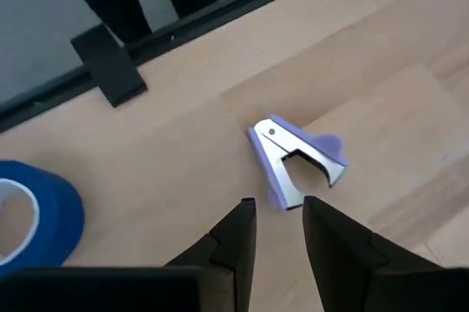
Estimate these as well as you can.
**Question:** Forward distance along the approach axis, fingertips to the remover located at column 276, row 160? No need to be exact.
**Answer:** 5 centimetres from the fingertips.

